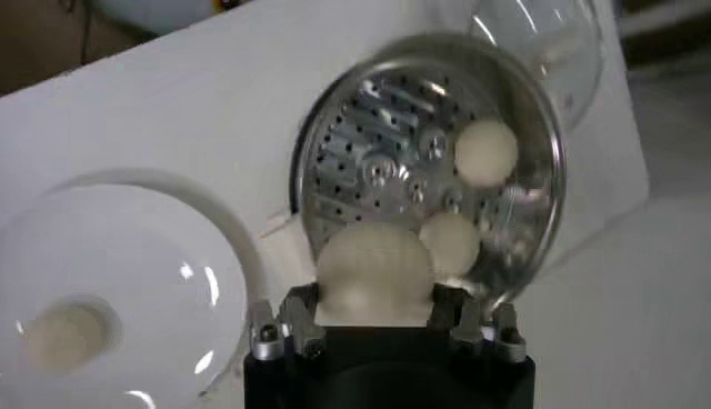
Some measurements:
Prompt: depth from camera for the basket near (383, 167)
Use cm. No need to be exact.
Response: 41

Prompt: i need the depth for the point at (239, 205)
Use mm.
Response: 505

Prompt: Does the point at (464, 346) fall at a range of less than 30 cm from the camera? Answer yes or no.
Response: yes

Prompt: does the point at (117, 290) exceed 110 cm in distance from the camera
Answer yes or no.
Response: no

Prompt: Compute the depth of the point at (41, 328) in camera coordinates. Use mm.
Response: 452

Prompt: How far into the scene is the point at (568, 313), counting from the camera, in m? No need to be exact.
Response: 0.59

